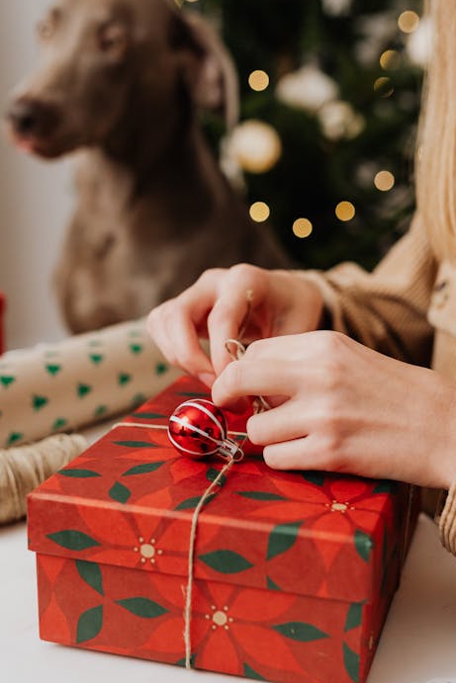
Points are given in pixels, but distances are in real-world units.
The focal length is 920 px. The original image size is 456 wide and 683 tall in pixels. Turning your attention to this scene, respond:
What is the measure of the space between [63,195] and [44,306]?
0.40 m

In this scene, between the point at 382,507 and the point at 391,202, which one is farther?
the point at 391,202

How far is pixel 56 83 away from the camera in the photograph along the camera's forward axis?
5.57 feet

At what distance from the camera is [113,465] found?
67cm

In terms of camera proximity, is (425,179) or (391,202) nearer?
(425,179)

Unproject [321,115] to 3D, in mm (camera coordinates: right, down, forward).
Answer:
(210, -505, 2044)

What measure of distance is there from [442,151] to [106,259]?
0.99 m

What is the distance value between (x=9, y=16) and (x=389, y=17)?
4.52ft

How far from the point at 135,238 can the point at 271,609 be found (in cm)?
132

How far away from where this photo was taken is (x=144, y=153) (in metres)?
1.80

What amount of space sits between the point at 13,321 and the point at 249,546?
2728 millimetres

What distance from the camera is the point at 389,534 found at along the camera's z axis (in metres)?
0.62

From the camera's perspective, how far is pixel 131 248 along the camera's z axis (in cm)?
185

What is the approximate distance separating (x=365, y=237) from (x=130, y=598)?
1631 mm

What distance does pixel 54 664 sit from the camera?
2.04 feet

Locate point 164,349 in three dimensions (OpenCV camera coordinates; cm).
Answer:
(-6, 1, 87)

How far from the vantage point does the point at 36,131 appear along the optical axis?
1.70 m

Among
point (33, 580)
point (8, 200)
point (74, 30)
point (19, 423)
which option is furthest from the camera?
point (8, 200)

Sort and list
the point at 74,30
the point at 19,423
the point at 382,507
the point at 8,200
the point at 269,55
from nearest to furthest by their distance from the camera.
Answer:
1. the point at 382,507
2. the point at 19,423
3. the point at 74,30
4. the point at 269,55
5. the point at 8,200

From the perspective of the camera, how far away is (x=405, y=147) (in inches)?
84.7

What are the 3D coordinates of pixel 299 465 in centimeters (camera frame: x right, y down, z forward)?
(5, 9, 65)

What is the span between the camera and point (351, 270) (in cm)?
111

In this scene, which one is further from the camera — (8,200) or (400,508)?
(8,200)
